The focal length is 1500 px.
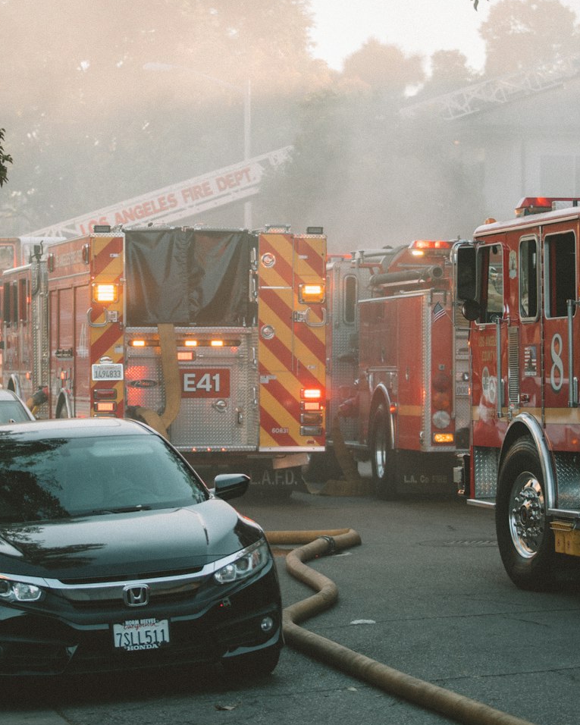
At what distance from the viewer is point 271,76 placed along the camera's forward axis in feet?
222

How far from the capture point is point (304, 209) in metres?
45.1

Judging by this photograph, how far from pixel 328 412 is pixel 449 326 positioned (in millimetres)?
2745

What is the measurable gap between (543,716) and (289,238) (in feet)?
36.6

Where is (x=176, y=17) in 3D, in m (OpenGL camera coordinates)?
(-5.18, 15.69, -67.82)

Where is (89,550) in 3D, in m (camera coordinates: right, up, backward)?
(-0.98, -0.92, -7.34)

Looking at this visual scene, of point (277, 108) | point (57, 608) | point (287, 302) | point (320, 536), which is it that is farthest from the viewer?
point (277, 108)

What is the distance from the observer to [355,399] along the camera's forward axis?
66.8 feet

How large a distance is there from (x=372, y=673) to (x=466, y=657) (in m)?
0.93

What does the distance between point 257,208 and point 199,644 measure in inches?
1651

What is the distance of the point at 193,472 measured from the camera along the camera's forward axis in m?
8.65

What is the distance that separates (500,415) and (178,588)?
4.68m

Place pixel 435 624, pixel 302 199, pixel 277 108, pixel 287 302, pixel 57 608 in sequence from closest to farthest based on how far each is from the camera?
pixel 57 608 → pixel 435 624 → pixel 287 302 → pixel 302 199 → pixel 277 108

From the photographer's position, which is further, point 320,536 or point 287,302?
point 287,302

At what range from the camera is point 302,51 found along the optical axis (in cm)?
7068

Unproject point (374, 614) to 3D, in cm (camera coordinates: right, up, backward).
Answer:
(54, -161, -960)

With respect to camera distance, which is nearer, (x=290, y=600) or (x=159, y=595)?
(x=159, y=595)

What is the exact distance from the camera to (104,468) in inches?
332

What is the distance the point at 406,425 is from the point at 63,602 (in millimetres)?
11102

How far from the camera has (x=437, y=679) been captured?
753 cm

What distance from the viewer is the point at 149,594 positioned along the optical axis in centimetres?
719

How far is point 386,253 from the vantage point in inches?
790

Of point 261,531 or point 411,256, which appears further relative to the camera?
point 411,256
